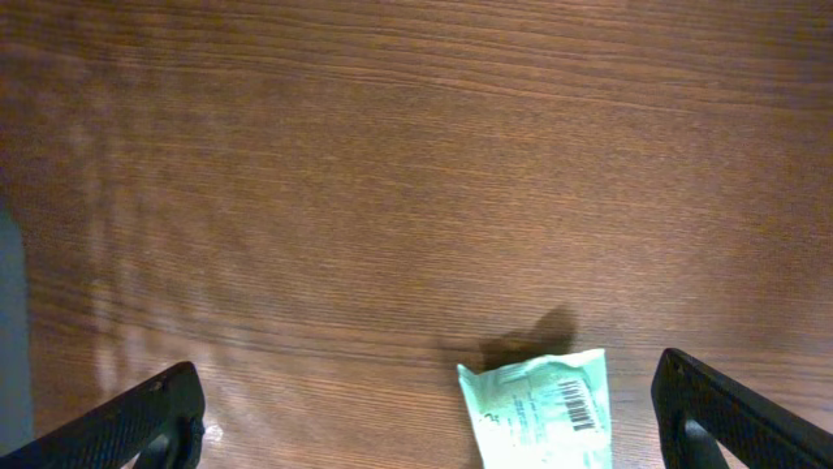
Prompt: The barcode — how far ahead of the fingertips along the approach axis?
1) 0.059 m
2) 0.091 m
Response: 2)

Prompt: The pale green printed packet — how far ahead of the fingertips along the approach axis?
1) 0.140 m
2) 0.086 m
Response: 2)

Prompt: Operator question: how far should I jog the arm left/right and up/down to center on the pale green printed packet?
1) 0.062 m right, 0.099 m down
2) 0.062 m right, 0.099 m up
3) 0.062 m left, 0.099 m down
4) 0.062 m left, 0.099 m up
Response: 1)

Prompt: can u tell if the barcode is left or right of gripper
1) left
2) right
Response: 2)

